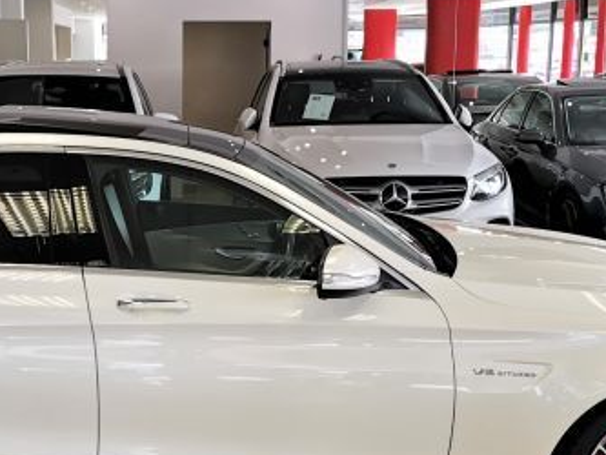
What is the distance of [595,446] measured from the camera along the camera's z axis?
311cm

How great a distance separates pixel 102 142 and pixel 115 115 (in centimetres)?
55

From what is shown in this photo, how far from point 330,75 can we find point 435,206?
1753 millimetres

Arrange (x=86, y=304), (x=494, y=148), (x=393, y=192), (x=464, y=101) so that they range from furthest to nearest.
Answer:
(x=464, y=101) > (x=494, y=148) > (x=393, y=192) > (x=86, y=304)

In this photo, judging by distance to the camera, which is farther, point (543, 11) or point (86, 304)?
point (543, 11)

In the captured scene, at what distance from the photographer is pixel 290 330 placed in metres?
2.92

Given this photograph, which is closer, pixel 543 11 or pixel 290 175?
pixel 290 175

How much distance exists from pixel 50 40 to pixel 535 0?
811cm

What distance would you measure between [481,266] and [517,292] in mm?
191

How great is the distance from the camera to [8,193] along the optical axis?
3.00 metres

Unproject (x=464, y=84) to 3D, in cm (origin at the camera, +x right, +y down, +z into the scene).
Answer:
(244, -220, 1485)

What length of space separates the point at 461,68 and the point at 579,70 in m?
2.25

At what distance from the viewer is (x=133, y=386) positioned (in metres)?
2.85

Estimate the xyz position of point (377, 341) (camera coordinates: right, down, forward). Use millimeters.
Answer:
(219, 343, 2952)

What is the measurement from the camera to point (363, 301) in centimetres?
298

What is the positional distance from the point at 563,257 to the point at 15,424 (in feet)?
6.44

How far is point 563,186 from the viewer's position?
7.69 m

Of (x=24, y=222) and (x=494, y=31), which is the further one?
(x=494, y=31)

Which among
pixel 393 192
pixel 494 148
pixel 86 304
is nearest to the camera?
pixel 86 304

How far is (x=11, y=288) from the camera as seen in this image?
9.37ft

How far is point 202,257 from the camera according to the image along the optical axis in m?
3.08

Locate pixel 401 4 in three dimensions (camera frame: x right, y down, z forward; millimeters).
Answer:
(1611, -3733, 16001)

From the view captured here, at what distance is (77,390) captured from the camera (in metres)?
2.84
